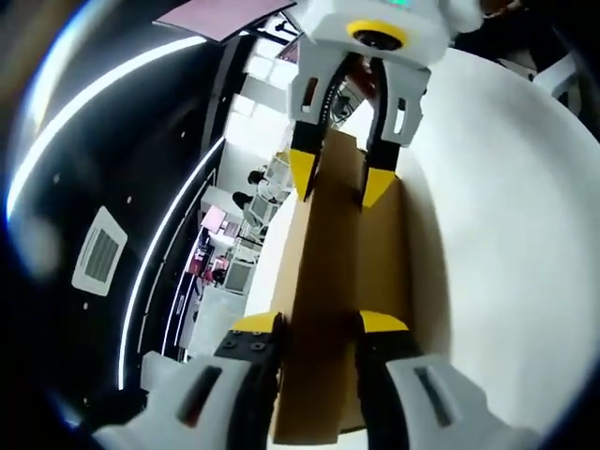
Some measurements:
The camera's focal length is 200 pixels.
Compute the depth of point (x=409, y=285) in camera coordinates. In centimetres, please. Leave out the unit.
18.2

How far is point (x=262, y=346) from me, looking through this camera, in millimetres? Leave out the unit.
76

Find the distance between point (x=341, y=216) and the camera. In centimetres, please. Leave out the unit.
15.2

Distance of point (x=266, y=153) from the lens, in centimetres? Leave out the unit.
566.7

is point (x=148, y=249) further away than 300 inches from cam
no

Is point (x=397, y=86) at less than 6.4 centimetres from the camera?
no

